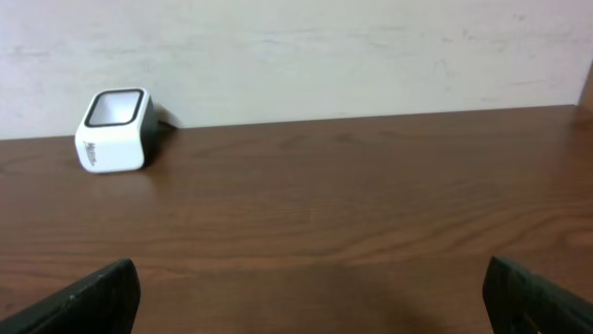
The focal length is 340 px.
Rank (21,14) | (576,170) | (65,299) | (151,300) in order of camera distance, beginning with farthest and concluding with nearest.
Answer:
(21,14) > (576,170) > (151,300) > (65,299)

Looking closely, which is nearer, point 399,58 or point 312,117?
point 399,58

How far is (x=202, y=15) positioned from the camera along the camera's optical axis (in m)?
0.52

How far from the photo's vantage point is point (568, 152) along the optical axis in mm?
463

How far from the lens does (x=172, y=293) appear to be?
0.988ft

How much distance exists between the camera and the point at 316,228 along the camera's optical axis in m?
0.36

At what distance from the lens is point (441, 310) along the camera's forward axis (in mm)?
268

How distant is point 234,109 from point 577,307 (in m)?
0.57

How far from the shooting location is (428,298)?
279 mm

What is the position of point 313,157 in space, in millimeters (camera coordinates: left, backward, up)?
(-25, -493, 15)

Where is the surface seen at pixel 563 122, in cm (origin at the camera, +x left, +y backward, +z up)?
(-44.3, -54.6, 7.4)

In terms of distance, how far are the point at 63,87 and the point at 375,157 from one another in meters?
0.52

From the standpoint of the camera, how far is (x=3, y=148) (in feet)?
1.89

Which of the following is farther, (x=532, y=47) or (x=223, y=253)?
(x=532, y=47)

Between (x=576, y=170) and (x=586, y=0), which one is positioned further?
(x=586, y=0)

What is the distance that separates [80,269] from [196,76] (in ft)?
1.13

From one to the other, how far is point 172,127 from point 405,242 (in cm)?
45.3

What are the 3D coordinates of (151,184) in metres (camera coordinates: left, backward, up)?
(0.192, -0.458, -0.023)

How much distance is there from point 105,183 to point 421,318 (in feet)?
1.38

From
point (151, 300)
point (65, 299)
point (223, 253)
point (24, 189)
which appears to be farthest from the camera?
point (24, 189)

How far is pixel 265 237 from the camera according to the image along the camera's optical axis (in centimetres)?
35.5

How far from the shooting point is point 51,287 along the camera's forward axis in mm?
316

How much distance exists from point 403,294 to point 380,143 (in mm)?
279
